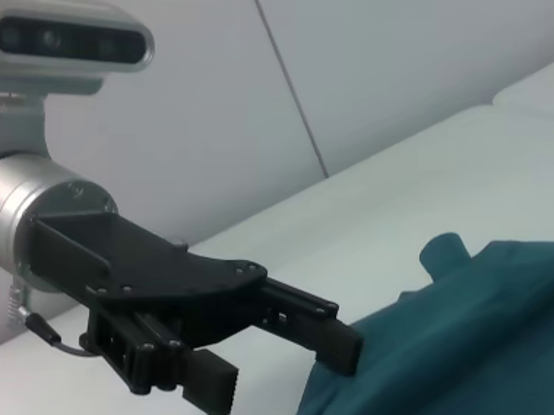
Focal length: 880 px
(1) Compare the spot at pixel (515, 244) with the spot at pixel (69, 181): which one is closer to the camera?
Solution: the spot at pixel (69, 181)
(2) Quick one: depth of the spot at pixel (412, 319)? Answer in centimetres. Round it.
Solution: approximately 53 cm
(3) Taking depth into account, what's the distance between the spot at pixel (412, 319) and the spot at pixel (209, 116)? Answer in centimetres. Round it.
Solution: approximately 41 cm
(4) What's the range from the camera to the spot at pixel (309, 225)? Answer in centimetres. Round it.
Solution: approximately 80 cm
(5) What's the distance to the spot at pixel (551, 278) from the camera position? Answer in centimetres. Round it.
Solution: approximately 50 cm
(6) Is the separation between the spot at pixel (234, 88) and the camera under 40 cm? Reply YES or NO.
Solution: NO
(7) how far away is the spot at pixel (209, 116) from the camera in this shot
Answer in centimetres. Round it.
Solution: approximately 88 cm
